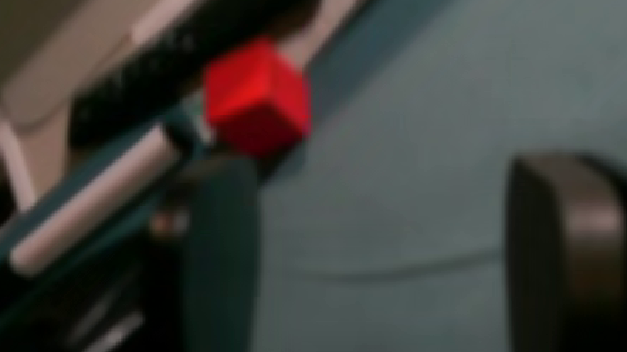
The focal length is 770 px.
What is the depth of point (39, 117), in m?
0.412
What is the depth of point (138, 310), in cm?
8.2
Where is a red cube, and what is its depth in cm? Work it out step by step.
Pixel: (257, 94)
Edges: (232, 51), (281, 149)
Size in pixels = sqrt((281 - 232)^2 + (149 - 51)^2) = 110 px
True size ≈ 4.1 cm
Distance from the camera = focal length * true size / size in pixels = 770 * 4.1 / 110 = 28.7 cm
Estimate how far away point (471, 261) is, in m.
0.244
